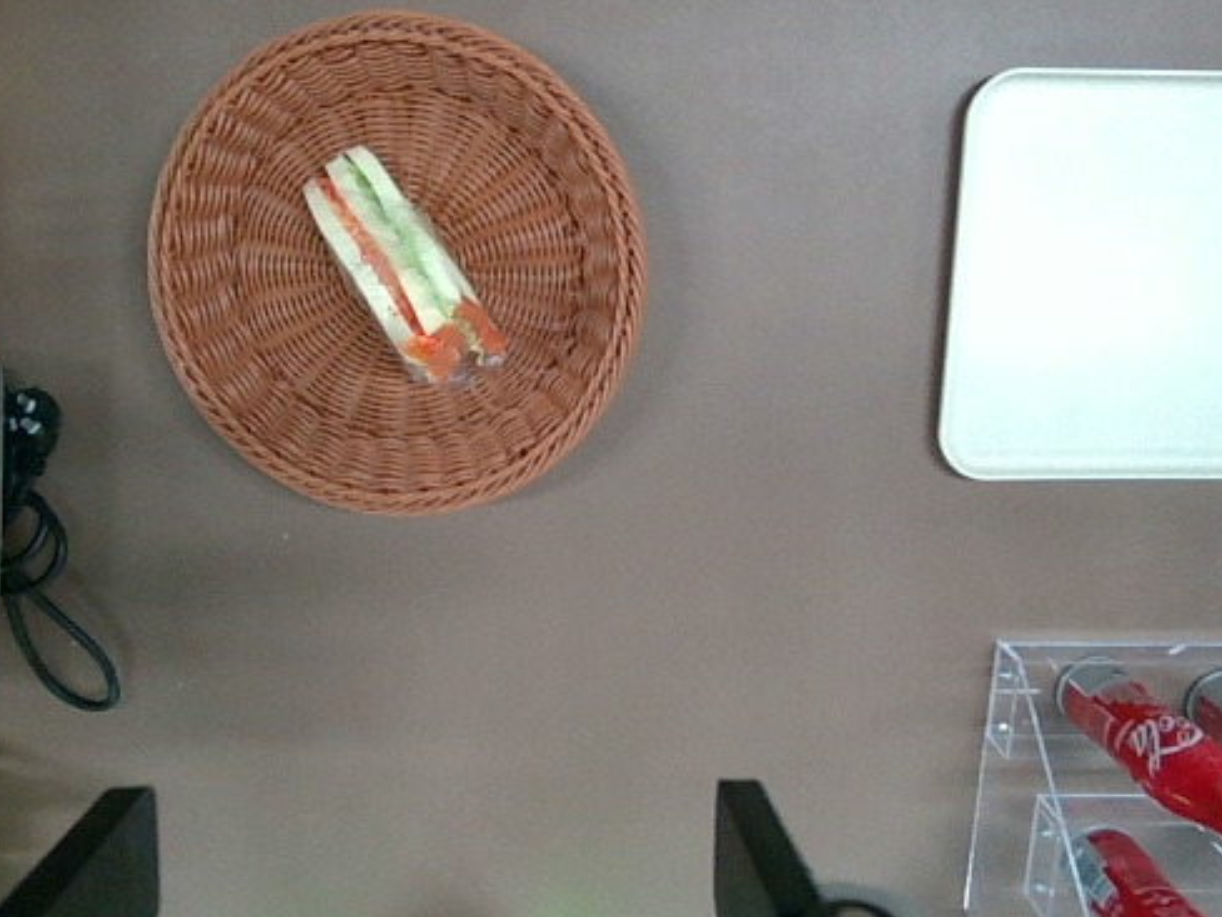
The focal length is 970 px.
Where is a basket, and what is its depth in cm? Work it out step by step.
Location: (482, 134)
Edges: (396, 13), (396, 512)
Span in the image = 512 − 13 = 499 px
Real span ≈ 29.2 cm
Distance = focal length × real span / span in the image = 970 × 29.2 / 499 = 56.8 cm
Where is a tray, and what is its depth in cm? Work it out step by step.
Location: (1128, 196)
Edges: (1154, 73), (1154, 477)
Span in the image = 477 − 73 = 404 px
Real span ≈ 26.6 cm
Distance = focal length × real span / span in the image = 970 × 26.6 / 404 = 63.9 cm
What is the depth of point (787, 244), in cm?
62.9
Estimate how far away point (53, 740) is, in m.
0.691
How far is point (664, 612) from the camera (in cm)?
68.2
